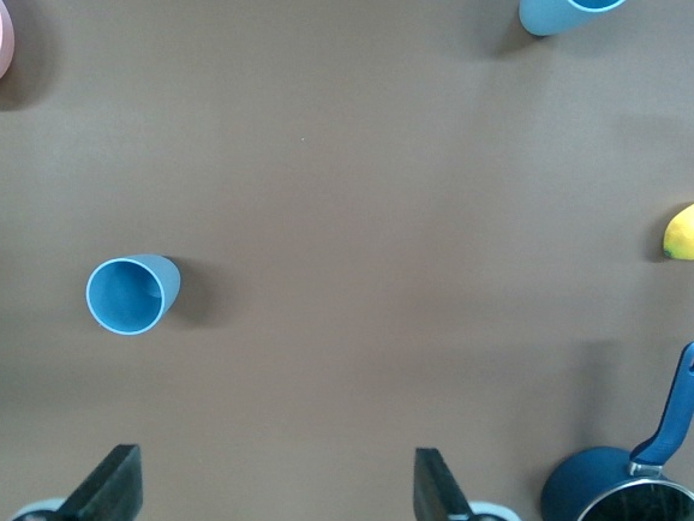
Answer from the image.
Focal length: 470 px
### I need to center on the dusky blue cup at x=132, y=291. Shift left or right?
Left, I think.

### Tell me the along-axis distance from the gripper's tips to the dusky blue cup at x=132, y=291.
0.378 m or so.

